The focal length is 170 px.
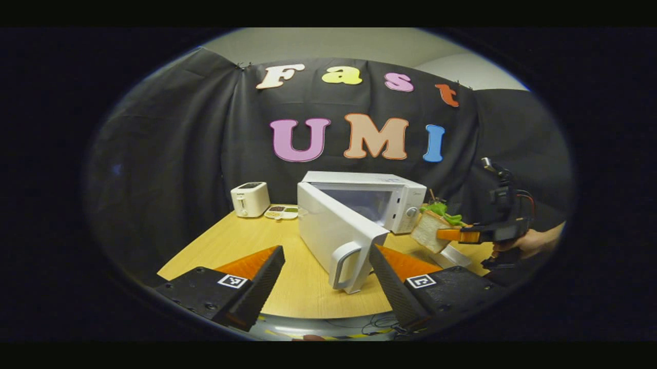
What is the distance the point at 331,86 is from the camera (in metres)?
0.723

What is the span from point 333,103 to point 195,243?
0.926 metres

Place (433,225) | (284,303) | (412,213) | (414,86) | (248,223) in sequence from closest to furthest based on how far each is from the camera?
(284,303) → (433,225) → (412,213) → (248,223) → (414,86)

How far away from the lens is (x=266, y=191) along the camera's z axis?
782 mm

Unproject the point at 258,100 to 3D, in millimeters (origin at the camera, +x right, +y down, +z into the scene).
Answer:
(-394, -550, 736)

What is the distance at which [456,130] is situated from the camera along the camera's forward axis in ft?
2.525

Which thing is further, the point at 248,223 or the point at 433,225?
the point at 248,223

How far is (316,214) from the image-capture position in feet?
1.157

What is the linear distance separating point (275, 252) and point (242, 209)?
23.28 inches

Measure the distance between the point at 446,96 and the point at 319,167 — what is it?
3.392 feet

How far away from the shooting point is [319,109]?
0.756 meters

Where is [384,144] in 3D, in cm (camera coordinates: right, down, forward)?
(29.1, -25.4, 80.2)

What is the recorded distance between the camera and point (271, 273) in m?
0.103

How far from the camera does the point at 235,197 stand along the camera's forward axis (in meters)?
0.600

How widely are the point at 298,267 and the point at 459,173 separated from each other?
1.117 metres

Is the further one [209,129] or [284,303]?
[209,129]

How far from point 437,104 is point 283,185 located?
3.628 feet

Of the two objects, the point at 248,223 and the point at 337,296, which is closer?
the point at 337,296

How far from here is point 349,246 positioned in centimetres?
22.7

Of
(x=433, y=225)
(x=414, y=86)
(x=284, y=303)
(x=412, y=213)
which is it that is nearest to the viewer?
(x=284, y=303)

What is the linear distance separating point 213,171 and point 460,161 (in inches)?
59.35

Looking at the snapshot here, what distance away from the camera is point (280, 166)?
32.63 inches

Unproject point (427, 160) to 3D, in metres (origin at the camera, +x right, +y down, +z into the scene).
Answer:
(0.591, -0.184, 0.846)
